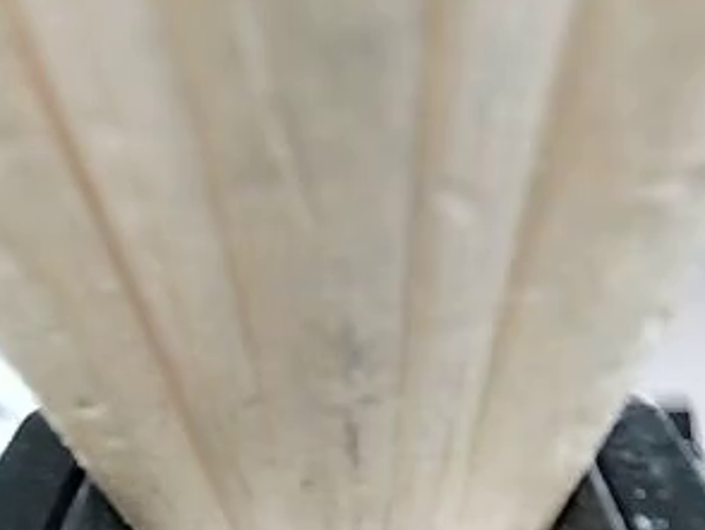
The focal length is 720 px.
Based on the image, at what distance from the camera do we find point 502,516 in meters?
0.064

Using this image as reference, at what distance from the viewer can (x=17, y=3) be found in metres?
0.036

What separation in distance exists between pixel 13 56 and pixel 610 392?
4.6cm

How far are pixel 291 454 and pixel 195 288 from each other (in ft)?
0.056

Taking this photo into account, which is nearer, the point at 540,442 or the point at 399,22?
the point at 399,22

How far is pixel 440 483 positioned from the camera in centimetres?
5.9

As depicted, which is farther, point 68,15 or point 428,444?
point 428,444

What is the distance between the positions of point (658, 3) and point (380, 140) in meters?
0.015

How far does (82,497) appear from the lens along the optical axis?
60mm

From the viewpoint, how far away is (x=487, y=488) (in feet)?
0.199

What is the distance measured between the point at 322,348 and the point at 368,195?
13 mm

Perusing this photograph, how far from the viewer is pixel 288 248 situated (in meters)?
0.045

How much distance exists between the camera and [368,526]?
0.062 metres

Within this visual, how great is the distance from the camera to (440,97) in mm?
39

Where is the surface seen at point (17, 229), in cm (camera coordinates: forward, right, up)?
(4.4, -2.1, 0.2)

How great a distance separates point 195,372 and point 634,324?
0.103 feet

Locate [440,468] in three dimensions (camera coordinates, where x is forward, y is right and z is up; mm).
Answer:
(58, 7, -17)

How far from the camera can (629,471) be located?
6.4 cm

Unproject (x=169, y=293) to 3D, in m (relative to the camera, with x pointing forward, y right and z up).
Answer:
(0.047, -0.012, -0.002)

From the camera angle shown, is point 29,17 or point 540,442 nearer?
point 29,17

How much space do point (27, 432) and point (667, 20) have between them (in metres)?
0.062
